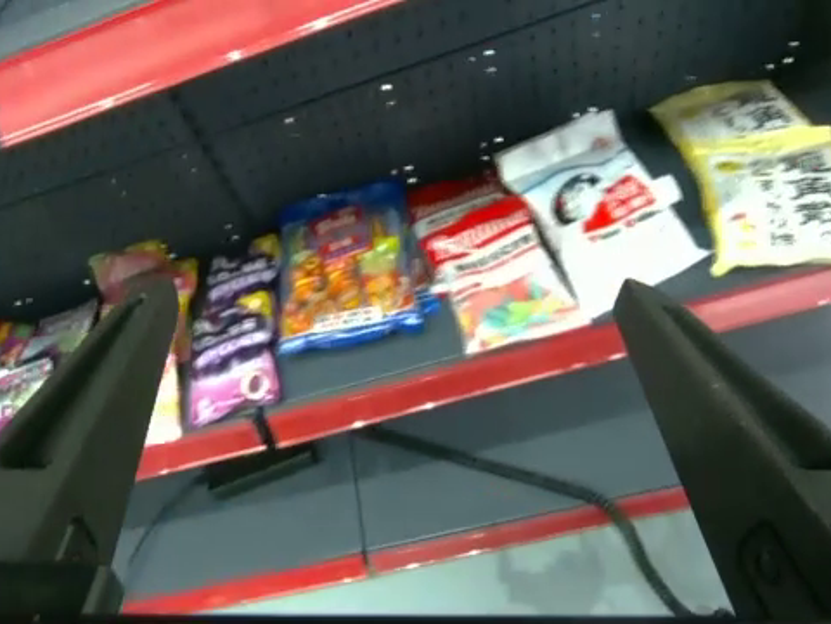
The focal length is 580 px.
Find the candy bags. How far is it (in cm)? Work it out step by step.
Position in the image: (341, 269)
Opposite edges: (278, 285), (421, 250)
Apparent span = sqrt((421 - 278)**2 + (285 - 250)**2) = 147 px
Actual span ~ 17.0 cm
Depth = focal length * actual span / apparent span = 580 * 17.0 / 147 = 67.1 cm
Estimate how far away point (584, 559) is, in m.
0.851
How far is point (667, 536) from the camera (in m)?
0.828
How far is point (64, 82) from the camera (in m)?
0.302
